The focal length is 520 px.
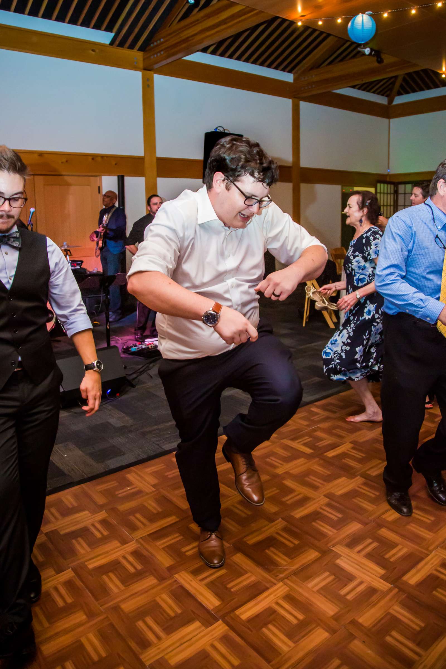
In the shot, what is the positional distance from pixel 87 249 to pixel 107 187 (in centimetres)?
97

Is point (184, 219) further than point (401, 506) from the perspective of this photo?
No

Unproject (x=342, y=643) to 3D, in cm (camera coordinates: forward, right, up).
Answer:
(165, 38, -98)

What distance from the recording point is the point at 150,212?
6539mm

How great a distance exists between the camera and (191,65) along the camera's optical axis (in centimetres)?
834

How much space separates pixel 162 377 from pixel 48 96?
6.32m

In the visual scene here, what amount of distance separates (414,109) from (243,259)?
38.8 feet

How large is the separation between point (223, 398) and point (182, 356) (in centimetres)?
227

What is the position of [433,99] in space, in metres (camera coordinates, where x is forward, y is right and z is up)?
(11.30, 4.57, 5.09)

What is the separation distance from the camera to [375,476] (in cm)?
276

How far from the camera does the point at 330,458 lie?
2963 mm

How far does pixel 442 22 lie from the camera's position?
5.49 meters

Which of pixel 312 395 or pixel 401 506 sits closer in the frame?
pixel 401 506

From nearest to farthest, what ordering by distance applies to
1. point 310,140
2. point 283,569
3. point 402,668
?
point 402,668 < point 283,569 < point 310,140

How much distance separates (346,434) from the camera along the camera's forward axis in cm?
330

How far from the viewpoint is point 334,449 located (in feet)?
10.1

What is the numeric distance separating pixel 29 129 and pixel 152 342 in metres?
3.55

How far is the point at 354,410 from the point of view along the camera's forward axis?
3.73m

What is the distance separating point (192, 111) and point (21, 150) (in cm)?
294

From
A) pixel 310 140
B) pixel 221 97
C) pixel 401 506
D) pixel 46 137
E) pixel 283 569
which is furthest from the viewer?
pixel 310 140

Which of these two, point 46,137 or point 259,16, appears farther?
point 46,137

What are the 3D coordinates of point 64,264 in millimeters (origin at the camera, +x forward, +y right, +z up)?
(1753, -532, 235)

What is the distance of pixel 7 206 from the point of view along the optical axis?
1.51m
